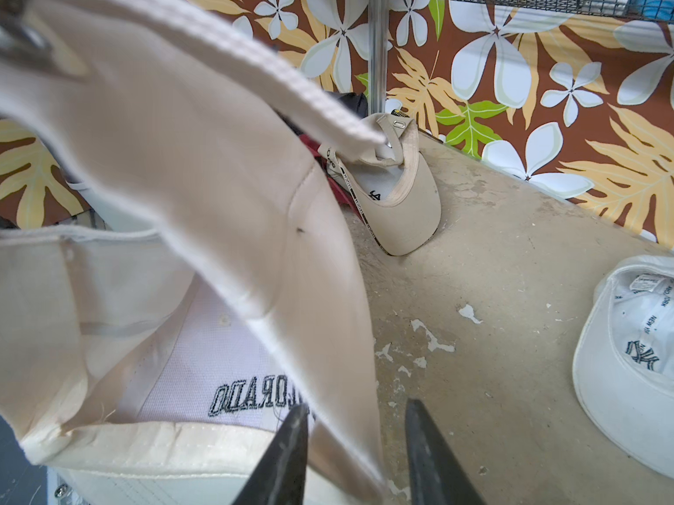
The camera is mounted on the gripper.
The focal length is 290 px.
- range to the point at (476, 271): 17 inches
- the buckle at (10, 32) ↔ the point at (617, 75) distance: 26 inches
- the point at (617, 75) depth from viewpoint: 17 inches
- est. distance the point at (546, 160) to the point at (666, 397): 17 inches
